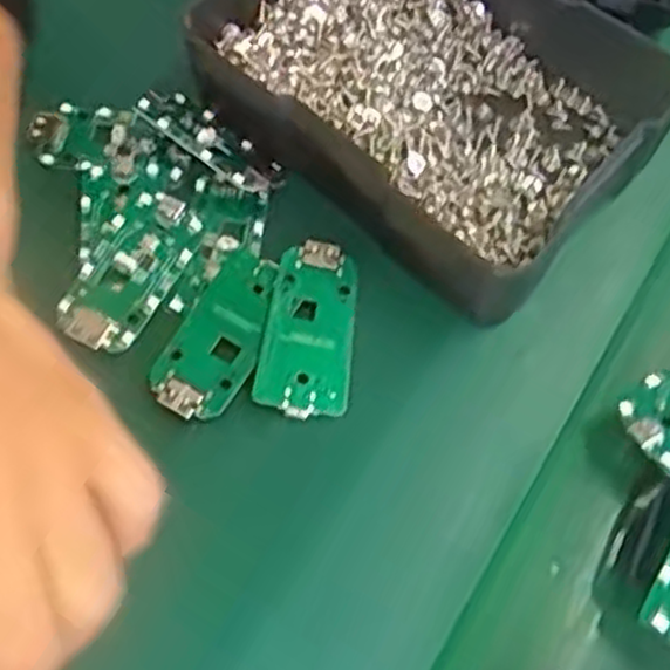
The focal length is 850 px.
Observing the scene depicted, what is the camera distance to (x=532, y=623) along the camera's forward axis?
0.290 m

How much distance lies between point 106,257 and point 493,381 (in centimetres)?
15.0

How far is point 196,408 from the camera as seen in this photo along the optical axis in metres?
0.293

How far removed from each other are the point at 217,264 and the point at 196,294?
0.014 m

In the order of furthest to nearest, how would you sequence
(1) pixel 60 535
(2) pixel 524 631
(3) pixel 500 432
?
(3) pixel 500 432 > (2) pixel 524 631 > (1) pixel 60 535

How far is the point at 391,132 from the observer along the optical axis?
1.026 feet

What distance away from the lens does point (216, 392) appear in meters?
0.296

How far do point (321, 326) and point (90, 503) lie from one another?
106 mm

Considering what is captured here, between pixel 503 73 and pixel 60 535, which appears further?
pixel 503 73

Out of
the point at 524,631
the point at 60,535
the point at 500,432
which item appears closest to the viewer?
the point at 60,535

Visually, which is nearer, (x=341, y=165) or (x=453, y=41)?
(x=341, y=165)

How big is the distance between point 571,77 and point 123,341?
0.205m

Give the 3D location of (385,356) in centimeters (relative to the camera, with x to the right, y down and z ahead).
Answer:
(2.0, 0.8, 33.6)

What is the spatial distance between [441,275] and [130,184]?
125 mm

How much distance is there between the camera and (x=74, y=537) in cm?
22.8

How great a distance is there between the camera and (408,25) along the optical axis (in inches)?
13.15

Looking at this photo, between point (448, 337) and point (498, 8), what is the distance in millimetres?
138

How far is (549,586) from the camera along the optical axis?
0.291 metres

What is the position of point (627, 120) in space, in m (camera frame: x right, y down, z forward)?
(0.116, -0.085, 0.331)

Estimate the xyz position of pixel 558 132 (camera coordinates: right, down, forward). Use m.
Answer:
(0.090, -0.081, 0.336)

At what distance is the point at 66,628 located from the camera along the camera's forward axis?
0.225 m

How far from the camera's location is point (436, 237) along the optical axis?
0.278 metres
